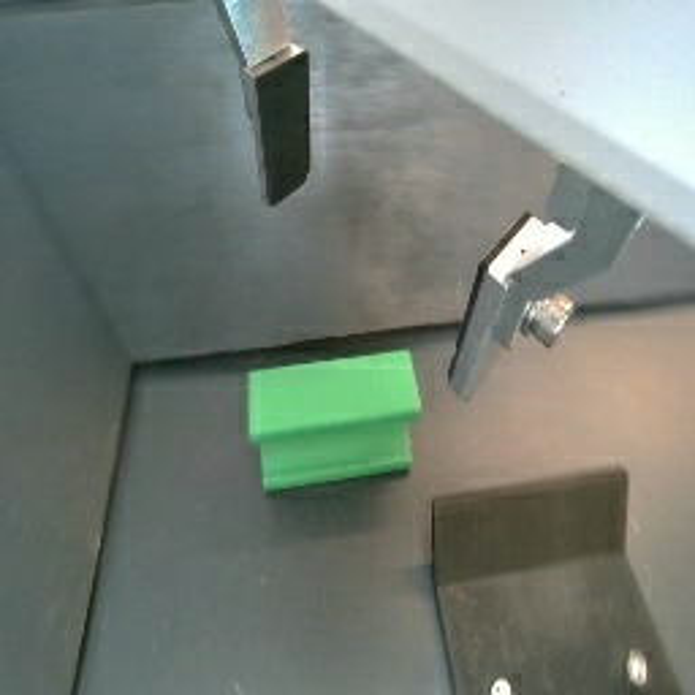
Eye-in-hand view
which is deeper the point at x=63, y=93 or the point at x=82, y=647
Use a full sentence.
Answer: Of the point at x=63, y=93 and the point at x=82, y=647, the one farther from the camera is the point at x=63, y=93.
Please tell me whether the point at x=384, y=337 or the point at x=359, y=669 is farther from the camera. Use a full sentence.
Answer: Between the point at x=384, y=337 and the point at x=359, y=669, the object deeper in the scene is the point at x=384, y=337.
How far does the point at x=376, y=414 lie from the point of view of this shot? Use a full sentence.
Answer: From where the picture was taken, the point at x=376, y=414 is about 24.7 cm away.
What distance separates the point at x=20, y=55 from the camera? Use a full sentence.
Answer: From the viewpoint of this photo, the point at x=20, y=55 is 30.1 cm away.
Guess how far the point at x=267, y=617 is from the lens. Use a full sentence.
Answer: The z-distance from the camera to the point at x=267, y=617 is 25.1 cm.
